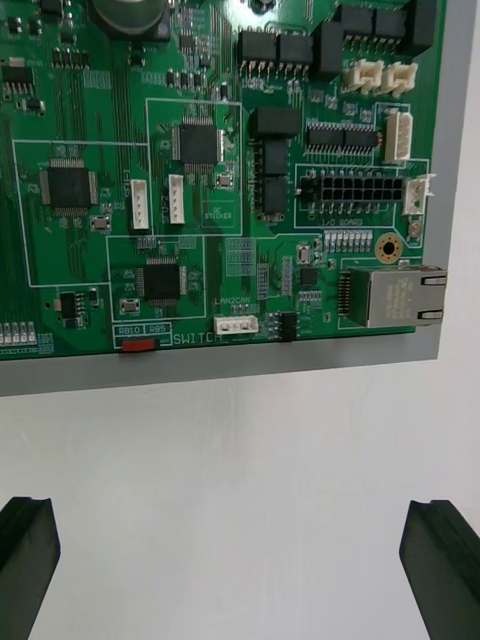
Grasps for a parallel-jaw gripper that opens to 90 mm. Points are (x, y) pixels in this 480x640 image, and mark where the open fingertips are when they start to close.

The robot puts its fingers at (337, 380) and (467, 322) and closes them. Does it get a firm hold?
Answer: No

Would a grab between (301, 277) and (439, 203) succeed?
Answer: No

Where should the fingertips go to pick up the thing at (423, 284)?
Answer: [[381, 352], [392, 227]]

